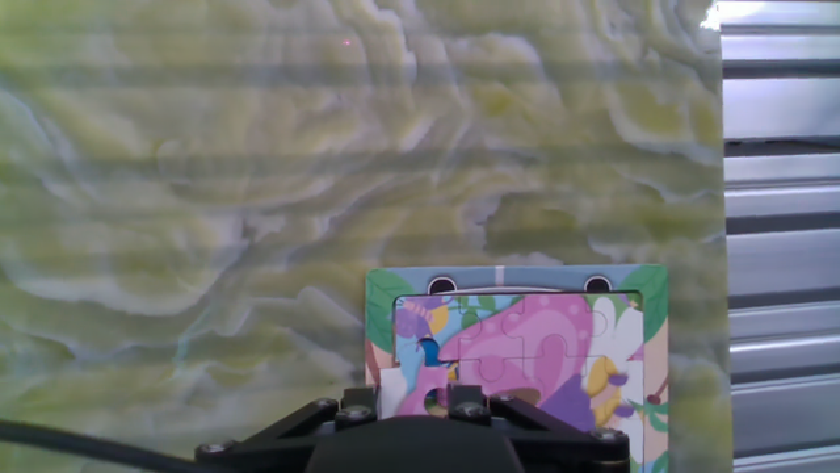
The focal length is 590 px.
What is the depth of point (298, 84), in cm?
26.8
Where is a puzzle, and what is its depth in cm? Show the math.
Location: (561, 346)
Edges: (366, 366), (666, 366)
Span in pixels = 666 - 366 = 300 px
Actual span ~ 14.6 cm
Depth = focal length * actual span / span in pixels = 590 * 14.6 / 300 = 28.7 cm
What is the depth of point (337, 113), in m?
0.271
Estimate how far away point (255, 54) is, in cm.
26.6
